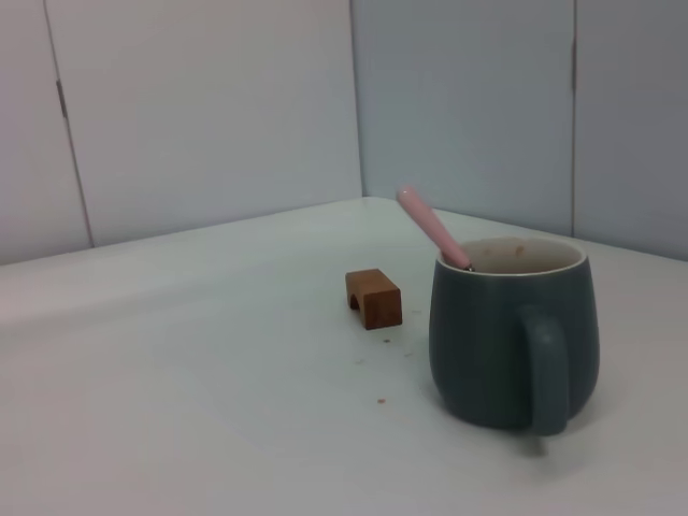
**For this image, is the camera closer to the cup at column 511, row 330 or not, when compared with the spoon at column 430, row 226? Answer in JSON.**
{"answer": true}

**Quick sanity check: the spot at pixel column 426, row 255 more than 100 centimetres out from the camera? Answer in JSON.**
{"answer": false}

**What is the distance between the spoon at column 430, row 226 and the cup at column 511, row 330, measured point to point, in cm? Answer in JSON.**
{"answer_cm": 7.8}

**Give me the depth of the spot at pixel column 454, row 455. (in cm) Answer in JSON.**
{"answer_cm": 32.9}

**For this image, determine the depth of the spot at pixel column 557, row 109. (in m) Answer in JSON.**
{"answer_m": 0.682}

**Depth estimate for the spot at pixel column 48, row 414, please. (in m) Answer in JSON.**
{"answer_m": 0.407}

